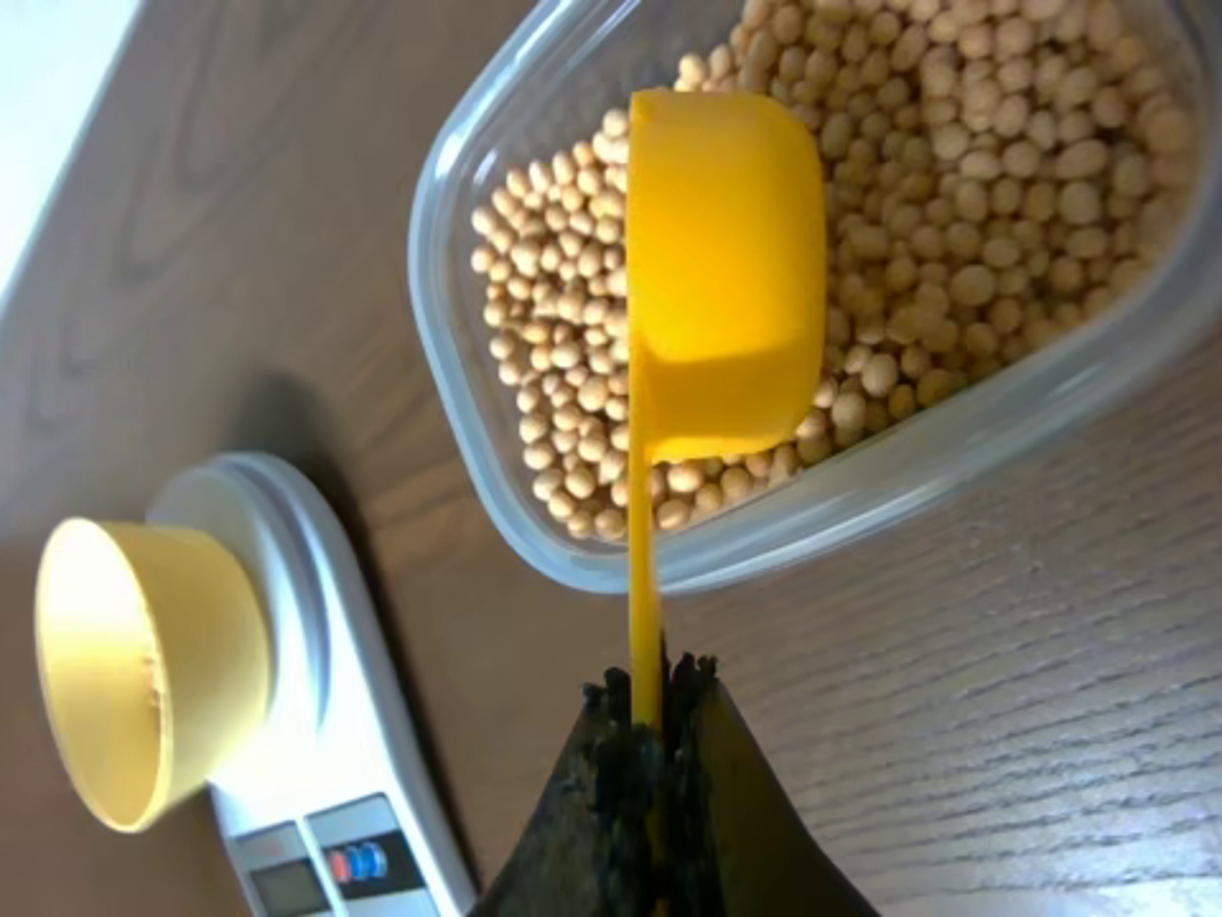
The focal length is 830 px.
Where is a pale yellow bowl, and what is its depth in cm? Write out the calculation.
Location: (151, 627)
Edge pixels: (154, 528), (154, 821)
Size in the image = 821 − 528 = 293 px
Actual size ≈ 10.5 cm
Distance = focal length × actual size ÷ size in the image = 830 × 10.5 ÷ 293 = 29.7 cm
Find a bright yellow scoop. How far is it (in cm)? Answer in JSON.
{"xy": [706, 419], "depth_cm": 12.5}
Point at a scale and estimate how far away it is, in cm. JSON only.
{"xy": [339, 841], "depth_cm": 33.4}
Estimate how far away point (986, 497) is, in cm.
19.1
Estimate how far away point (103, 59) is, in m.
0.463
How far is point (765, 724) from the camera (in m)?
0.232
